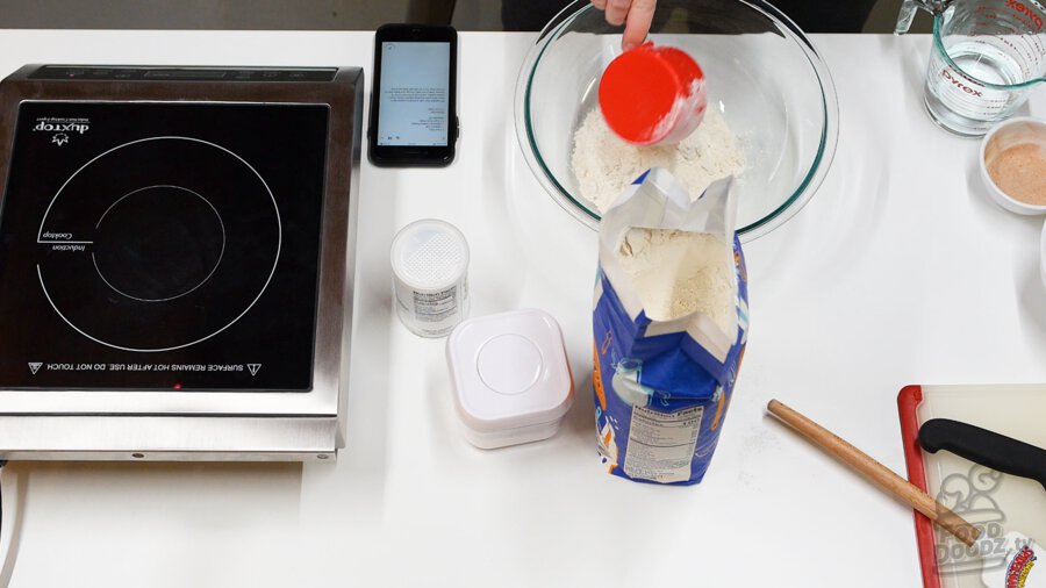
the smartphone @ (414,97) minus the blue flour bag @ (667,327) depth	0.4m
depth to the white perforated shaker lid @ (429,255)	1.2m
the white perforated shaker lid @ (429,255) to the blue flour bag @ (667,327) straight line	0.3m
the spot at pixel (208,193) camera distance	1.3m
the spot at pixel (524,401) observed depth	1.2m
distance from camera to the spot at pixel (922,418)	1.3m
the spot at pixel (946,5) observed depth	1.3m
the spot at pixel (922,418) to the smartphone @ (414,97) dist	0.6m
